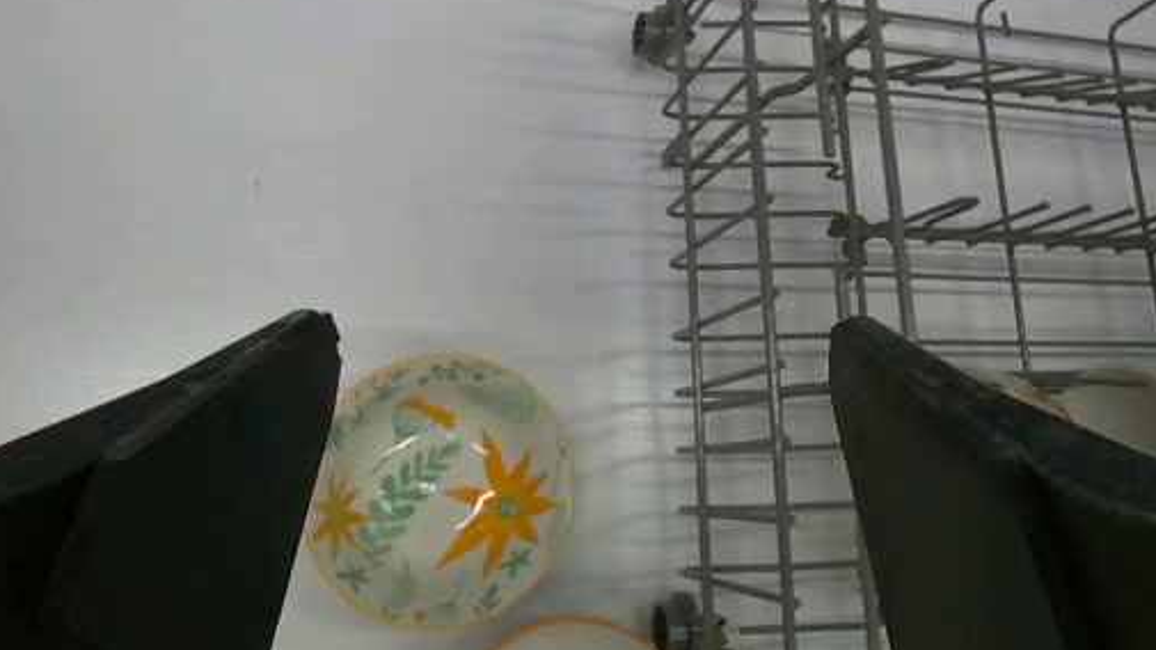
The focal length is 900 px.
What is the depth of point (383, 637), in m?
0.421
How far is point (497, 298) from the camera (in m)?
0.484
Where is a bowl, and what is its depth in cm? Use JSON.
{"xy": [440, 506], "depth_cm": 44.3}
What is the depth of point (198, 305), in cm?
44.4
